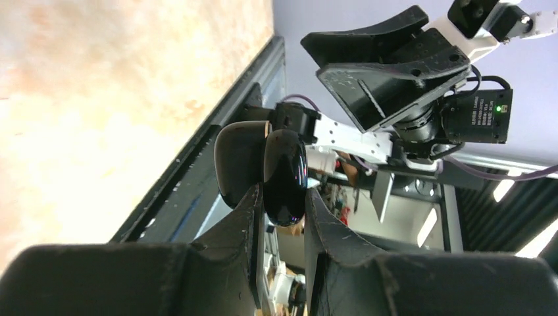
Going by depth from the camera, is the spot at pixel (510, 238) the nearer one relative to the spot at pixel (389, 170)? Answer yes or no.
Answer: No
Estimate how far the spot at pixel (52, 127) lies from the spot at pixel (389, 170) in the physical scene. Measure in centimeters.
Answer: ~56.8 cm
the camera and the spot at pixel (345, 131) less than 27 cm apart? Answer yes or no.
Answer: No
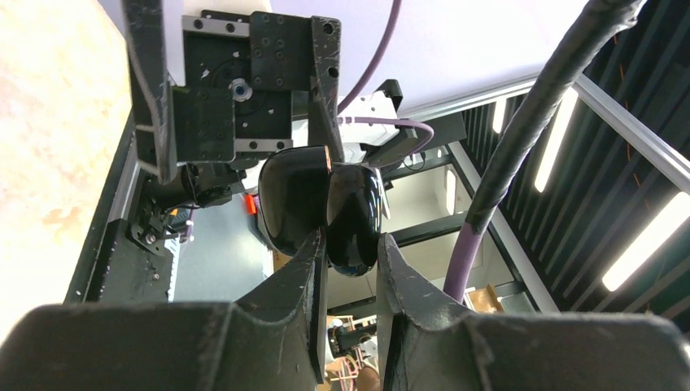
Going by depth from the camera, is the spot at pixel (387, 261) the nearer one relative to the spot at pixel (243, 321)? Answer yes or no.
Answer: No
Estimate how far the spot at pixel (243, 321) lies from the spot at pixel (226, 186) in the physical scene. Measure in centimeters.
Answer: ~51.1 cm
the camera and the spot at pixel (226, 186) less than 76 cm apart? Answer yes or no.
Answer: Yes
